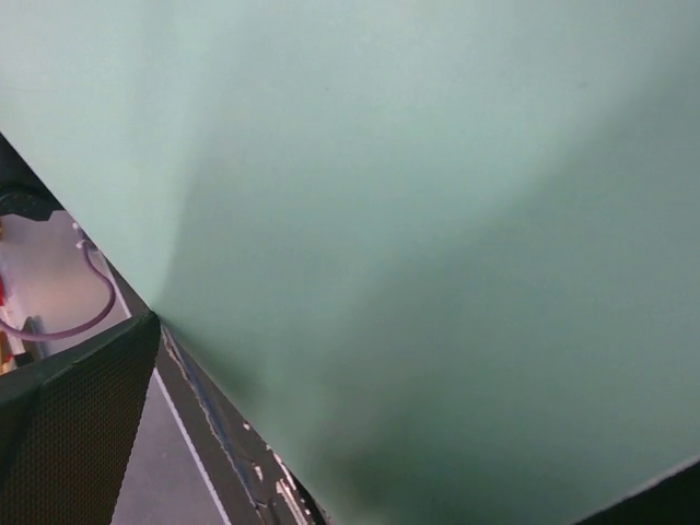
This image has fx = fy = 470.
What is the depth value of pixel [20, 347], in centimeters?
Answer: Maybe 81.3 centimeters.
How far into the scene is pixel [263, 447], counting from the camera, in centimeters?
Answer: 42.7 centimeters or so.
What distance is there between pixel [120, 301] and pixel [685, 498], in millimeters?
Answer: It comes to 591 millimeters.
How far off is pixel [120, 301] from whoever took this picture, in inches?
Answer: Around 21.7 inches.
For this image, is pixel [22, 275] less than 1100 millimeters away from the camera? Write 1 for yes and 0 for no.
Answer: 1
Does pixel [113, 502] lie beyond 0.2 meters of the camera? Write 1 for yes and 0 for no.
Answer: 0
